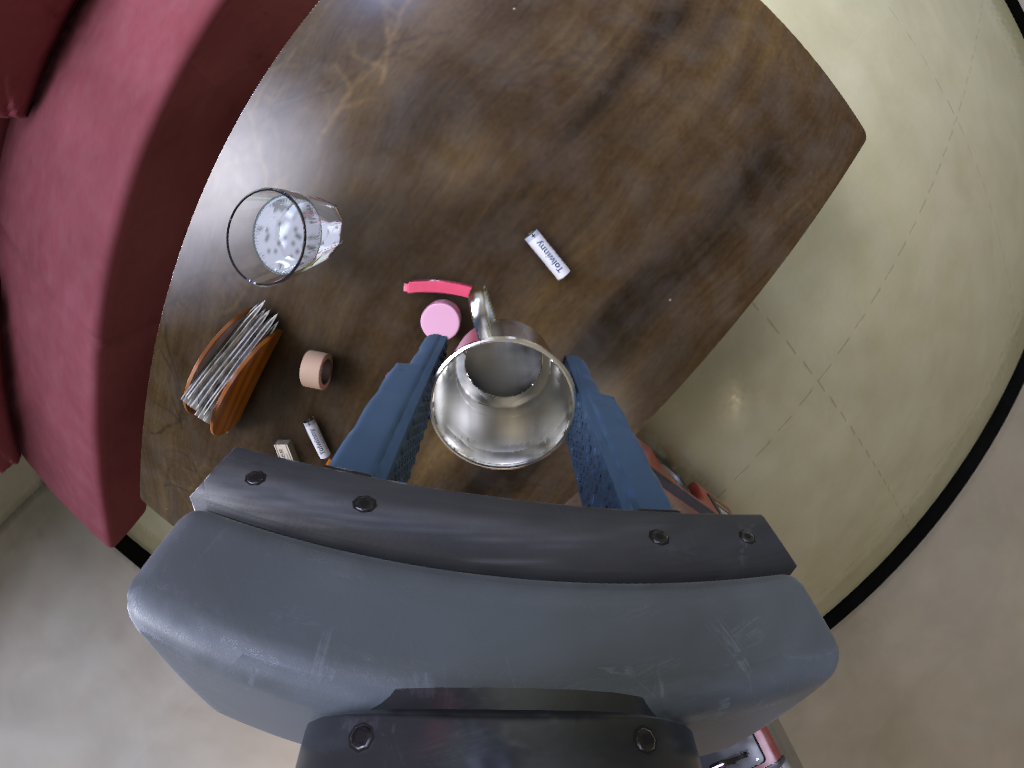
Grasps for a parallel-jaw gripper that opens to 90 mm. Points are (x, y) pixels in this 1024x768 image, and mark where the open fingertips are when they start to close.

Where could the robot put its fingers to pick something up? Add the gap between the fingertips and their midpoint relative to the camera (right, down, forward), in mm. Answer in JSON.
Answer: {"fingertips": [[208, 324], [267, 376]], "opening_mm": 87, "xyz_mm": [-274, -34, 332]}

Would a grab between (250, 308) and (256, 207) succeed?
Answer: No

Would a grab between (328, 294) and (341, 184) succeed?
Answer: No

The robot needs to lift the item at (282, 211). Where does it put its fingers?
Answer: [[300, 183], [306, 280]]

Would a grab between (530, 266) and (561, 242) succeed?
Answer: Yes

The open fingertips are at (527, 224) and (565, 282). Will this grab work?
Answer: Yes

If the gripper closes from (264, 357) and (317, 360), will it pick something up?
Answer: No

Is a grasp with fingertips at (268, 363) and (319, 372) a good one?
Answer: No

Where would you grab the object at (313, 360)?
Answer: [[297, 362], [345, 368]]

